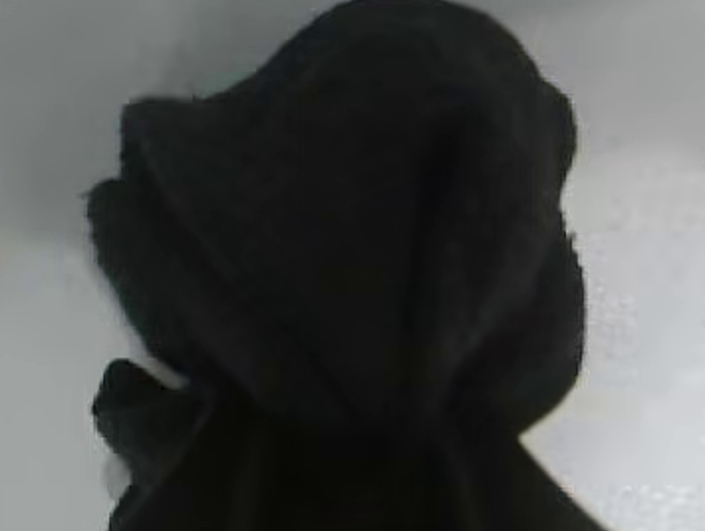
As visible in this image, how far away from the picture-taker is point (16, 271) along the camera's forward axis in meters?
0.173

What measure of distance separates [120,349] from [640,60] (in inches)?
3.81

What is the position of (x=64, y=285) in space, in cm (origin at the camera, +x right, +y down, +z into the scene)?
(-4.9, 0.3, 17.3)

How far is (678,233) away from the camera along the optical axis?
0.159 meters

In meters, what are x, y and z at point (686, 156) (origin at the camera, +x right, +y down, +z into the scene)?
(0.051, -0.017, 0.156)

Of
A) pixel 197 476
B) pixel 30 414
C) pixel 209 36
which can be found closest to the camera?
pixel 197 476

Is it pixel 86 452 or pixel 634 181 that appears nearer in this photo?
pixel 634 181

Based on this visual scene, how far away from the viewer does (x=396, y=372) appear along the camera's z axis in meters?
0.098

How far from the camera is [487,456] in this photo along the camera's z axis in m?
0.095

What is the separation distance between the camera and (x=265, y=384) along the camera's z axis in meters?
0.101

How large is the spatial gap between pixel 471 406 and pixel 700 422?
7.7cm

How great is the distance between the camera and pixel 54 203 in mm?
168

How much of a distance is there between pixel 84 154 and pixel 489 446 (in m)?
0.095

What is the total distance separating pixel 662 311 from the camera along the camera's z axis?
0.162 m

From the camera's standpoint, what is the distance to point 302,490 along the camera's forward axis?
99 mm

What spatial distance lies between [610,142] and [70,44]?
0.282 feet

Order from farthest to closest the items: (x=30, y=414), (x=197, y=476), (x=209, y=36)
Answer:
(x=30, y=414) > (x=209, y=36) > (x=197, y=476)

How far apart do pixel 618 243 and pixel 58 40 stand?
0.308ft

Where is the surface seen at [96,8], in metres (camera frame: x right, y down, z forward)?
(-0.040, -0.040, 0.157)

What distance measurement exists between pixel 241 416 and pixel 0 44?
8.9cm

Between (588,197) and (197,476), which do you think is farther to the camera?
(588,197)

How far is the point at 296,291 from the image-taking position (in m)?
0.101

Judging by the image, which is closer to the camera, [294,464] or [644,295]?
[294,464]
